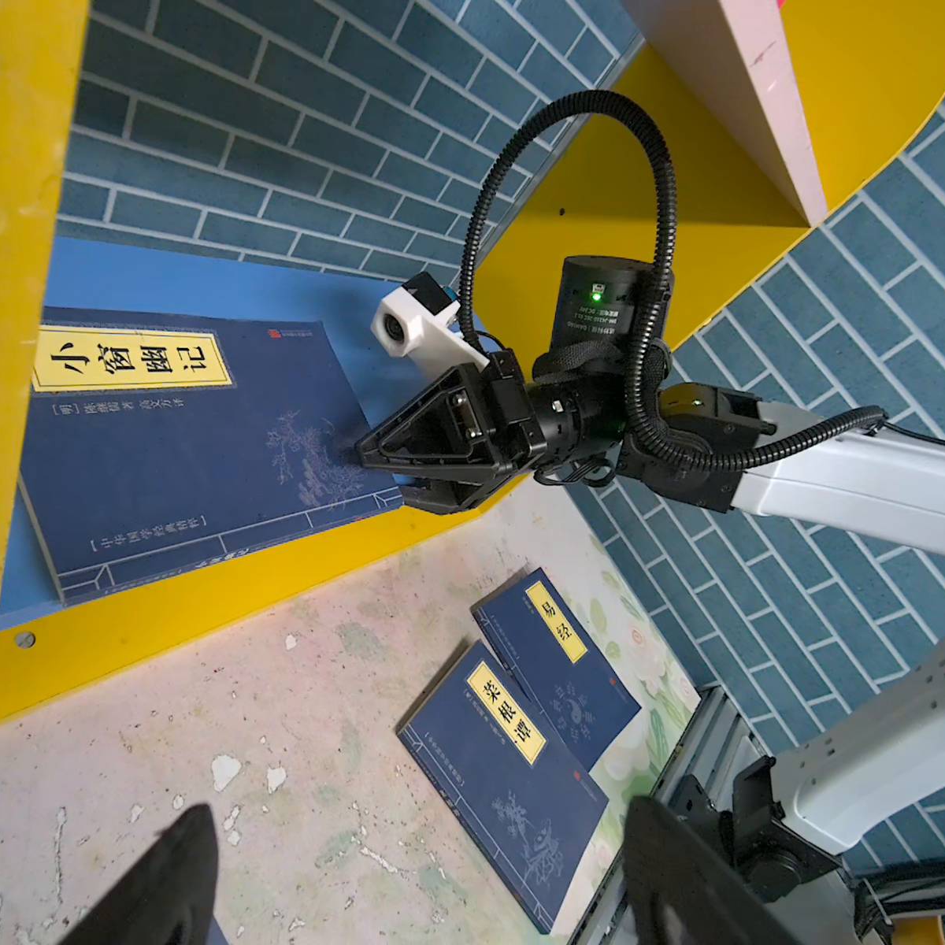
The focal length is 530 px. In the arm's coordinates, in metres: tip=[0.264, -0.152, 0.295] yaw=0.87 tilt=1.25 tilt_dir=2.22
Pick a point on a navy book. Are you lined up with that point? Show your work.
Navy book: pixel (190, 457)
Spot straight below the gripper: below the picture
Offset right in the picture ≈ -0.049 m
Offset up in the picture ≈ 0.162 m
Picture right, in the arm's axes = (cos(yaw), sin(yaw)) = (cos(0.87), sin(0.87)) = (0.645, 0.764)
Picture up, in the arm's axes = (-sin(yaw), cos(yaw)) = (-0.764, 0.645)
Move = offset right · picture right + offset up · picture up = -0.049 · (0.645, 0.764) + 0.162 · (-0.764, 0.645) = (-0.155, 0.067) m
New position = tip + move = (0.264, -0.152) + (-0.155, 0.067) = (0.109, -0.085) m
Length of the move = √((-0.155)² + 0.067²) = 0.169 m
Lined up (within 0.02 m)? 0.169 ≥ 0.02, so no
